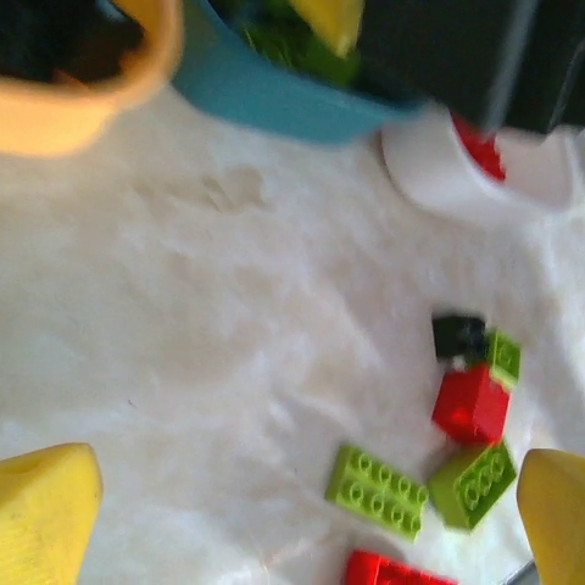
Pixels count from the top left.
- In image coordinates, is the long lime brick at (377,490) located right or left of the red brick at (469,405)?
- Left.
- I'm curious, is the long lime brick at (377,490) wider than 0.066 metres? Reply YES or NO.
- NO.
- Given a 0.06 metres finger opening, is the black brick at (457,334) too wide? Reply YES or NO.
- NO.
